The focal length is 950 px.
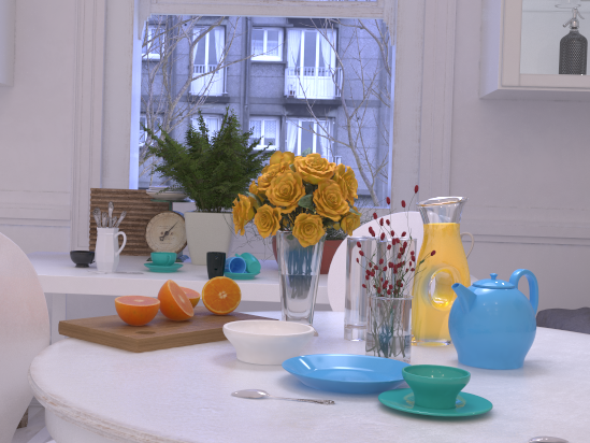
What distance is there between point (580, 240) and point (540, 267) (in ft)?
0.59

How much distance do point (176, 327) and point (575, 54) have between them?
2.07 meters

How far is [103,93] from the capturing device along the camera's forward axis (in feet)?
12.1

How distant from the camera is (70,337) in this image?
166 centimetres

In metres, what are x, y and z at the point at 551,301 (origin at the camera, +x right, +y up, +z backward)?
(0.97, -0.30, -3.66)

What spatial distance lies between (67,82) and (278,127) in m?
3.41

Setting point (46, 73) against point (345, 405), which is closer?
point (345, 405)

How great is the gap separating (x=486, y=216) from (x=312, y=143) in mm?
3443

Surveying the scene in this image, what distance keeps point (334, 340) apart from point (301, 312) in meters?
0.08

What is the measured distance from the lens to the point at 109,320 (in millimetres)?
1707

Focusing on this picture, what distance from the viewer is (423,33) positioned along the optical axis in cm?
365

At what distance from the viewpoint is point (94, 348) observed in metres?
1.56

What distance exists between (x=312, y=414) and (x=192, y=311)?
1.97 feet

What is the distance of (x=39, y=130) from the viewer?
3.68 meters

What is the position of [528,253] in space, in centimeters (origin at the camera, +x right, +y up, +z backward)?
(88, -12, -365)

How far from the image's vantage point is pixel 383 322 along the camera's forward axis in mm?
1529

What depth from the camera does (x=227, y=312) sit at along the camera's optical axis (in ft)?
5.95

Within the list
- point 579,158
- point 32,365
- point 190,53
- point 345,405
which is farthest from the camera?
point 190,53

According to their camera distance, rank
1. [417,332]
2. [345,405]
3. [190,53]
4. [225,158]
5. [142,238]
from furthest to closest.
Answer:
[190,53] → [142,238] → [225,158] → [417,332] → [345,405]

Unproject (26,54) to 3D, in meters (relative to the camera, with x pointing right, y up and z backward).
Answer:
(-1.05, 0.65, -3.66)

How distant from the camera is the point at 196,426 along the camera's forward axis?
112cm

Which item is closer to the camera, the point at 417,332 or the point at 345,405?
the point at 345,405

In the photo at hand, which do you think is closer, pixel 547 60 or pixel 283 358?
pixel 283 358
